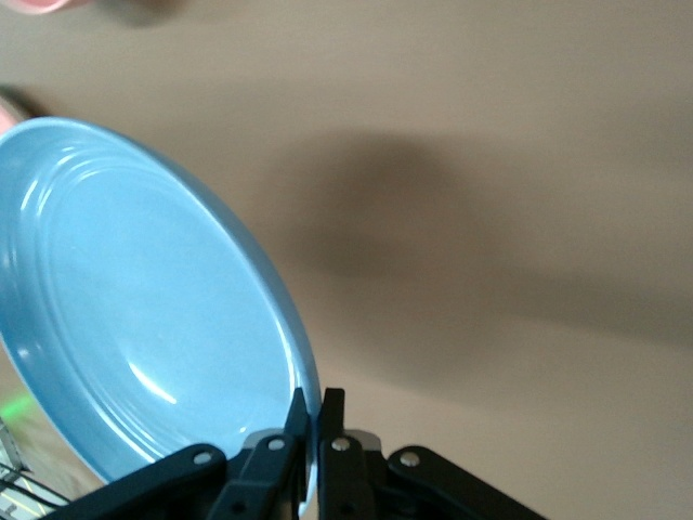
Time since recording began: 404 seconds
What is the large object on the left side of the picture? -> It is a round, light blue plate or shallow dish.
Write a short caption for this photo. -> Robot gripper holding a blue plate
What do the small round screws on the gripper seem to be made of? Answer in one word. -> Metal
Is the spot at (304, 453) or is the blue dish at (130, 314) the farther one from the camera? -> the blue dish at (130, 314)
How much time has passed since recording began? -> 404 seconds
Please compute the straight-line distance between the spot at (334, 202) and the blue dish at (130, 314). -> roughly 0.158m
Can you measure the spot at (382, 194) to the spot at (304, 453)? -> roughly 0.196m
